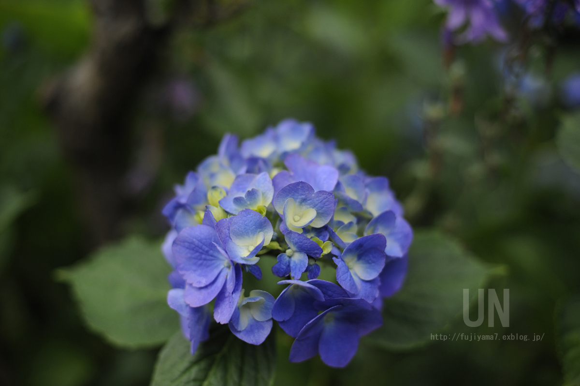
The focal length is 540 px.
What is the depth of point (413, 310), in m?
0.30
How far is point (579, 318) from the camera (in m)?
0.29
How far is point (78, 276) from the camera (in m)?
0.33
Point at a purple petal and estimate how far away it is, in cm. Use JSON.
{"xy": [198, 255], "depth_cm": 23.6}
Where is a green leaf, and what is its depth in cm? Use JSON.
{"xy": [428, 291], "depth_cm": 30.1}
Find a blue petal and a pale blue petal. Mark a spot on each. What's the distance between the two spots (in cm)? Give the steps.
Blue petal: at (355, 313), depth ≈ 23.4 cm
Pale blue petal: at (228, 298), depth ≈ 22.6 cm
Offset in the image plane ≈ 5.5 cm
Depth offset = 23.4 - 22.6 = 0.8 cm
Total distance = √(offset in the image plane² + depth offset²) = √(5.5² + 0.8²) = 5.6 cm
